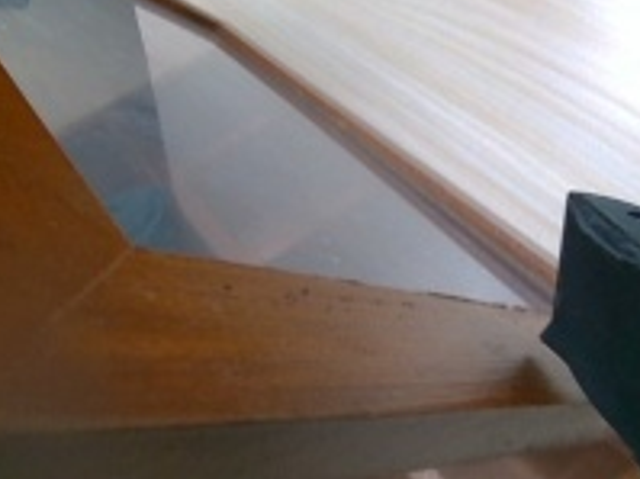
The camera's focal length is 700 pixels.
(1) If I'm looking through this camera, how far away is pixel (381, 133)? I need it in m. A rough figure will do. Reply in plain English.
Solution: Looking through the camera, pixel (381, 133) is about 0.36m away.
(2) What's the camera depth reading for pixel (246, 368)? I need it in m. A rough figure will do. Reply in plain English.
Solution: From the lens, pixel (246, 368) is about 0.07m away.
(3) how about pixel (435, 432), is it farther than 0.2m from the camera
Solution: No.
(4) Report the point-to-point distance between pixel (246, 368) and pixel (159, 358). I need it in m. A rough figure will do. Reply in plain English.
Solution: Going straight from pixel (246, 368) to pixel (159, 358) covers 0.01m.
